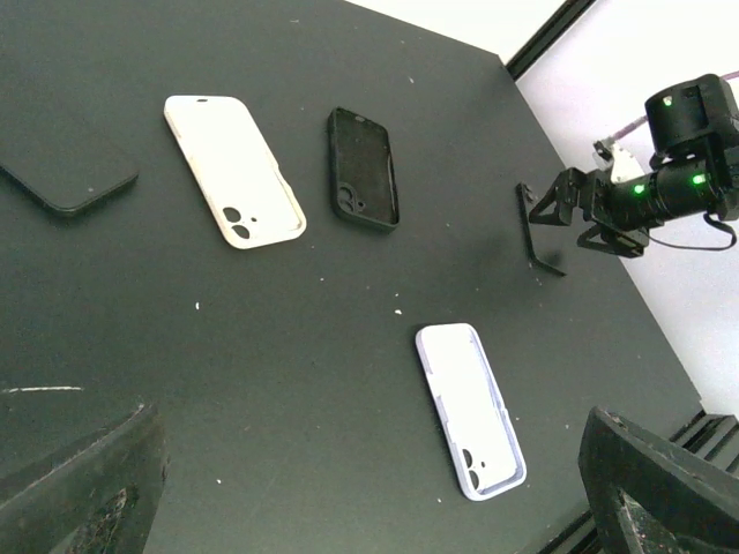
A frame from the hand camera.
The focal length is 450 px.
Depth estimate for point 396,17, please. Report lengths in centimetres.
71.0
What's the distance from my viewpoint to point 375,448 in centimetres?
34.5
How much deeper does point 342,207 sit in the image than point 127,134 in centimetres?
8.0
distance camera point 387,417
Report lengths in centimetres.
36.4
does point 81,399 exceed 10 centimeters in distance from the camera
Yes.
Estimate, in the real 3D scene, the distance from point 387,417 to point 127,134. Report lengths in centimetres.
30.4
